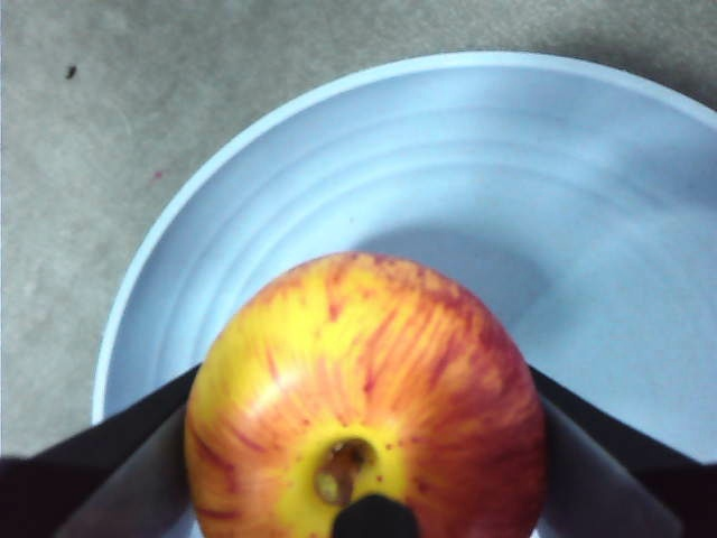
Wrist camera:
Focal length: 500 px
From where this photo was taken, how far away is the light-blue plate near [448, 169]?
Answer: roughly 139 millimeters
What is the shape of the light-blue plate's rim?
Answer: The rim of the plate is curved, as part of a round outline.
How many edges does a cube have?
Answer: A cube has twelve edges.
How far does pixel [337, 284] lie from the point of view of this shot?
Answer: roughly 85 millimeters
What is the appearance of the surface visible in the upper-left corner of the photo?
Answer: A mottled grey surface
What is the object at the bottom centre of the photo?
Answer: It is a red and yellow apple.
So is pixel [539, 364] further from the camera than 100 millimeters, would you say? Yes or no?
Answer: yes
